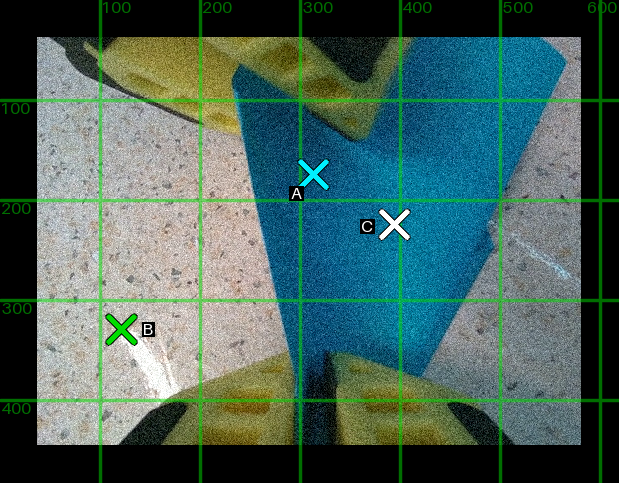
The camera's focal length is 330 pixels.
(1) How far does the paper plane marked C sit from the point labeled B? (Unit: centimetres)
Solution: 10.2 cm
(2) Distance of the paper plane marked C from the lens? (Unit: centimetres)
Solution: 11.0 cm
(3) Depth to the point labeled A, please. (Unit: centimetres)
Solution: 11.0 cm
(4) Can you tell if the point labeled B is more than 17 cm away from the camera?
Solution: no
